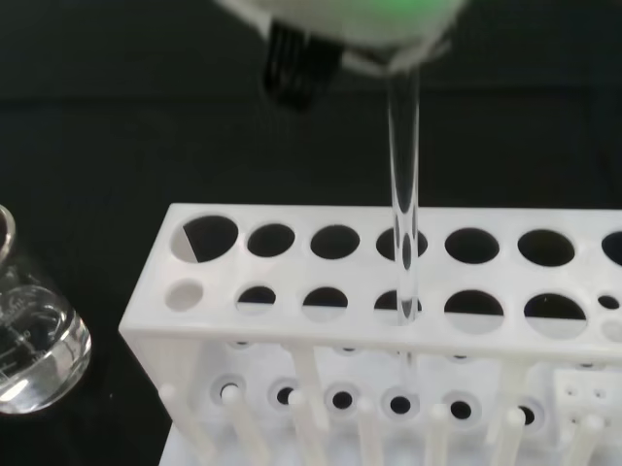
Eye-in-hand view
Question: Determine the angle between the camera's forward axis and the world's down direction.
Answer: Approximately 42°.

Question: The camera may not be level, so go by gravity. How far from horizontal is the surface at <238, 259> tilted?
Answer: Approximately 2°.

